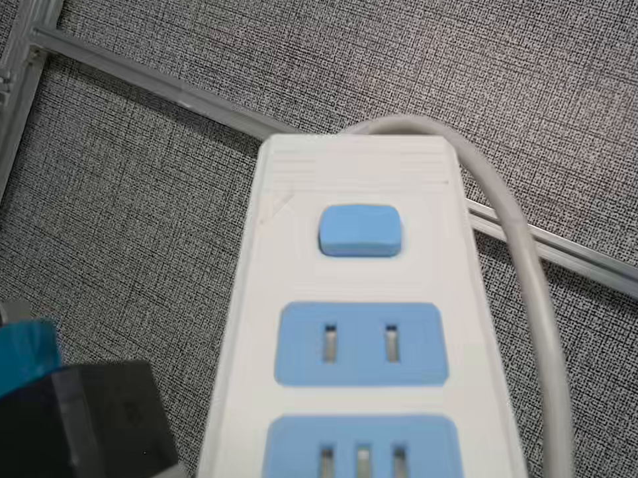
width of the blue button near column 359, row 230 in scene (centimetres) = 1.2
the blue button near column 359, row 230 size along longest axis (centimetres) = 1.9
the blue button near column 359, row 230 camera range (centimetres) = 10.1
